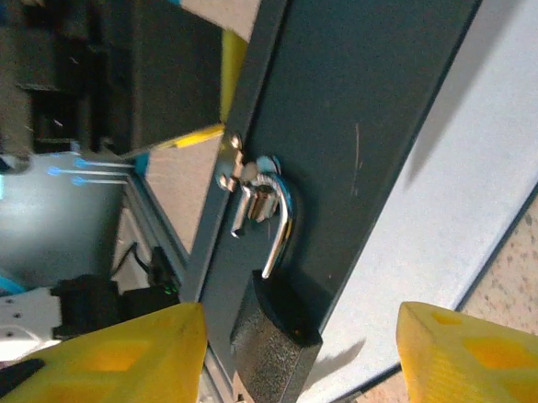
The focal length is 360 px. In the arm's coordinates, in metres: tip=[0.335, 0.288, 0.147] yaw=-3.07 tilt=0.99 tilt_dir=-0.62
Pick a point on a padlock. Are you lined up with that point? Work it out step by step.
Padlock: at (277, 343)
Going straight down, the gripper lands at: (332, 313)
Gap right in the picture ~ -0.009 m
Gap up in the picture ~ -0.007 m
Picture right, in the arm's axes = (cos(yaw), sin(yaw)) = (cos(-3.07), sin(-3.07)) = (-0.997, -0.072)
Picture up, in the arm's axes = (-sin(yaw), cos(yaw)) = (0.072, -0.997)
Move = gap right * picture right + gap up * picture up = -0.009 * (-0.997, -0.072) + (-0.007) * (0.072, -0.997) = (0.008, 0.008) m
Target = tip + move = (0.335, 0.288) + (0.008, 0.008) = (0.343, 0.296) m
Length of the move = sqrt(0.008**2 + 0.008**2) = 0.011 m
Lined up (within 0.02 m)? 0.011 < 0.02, so yes
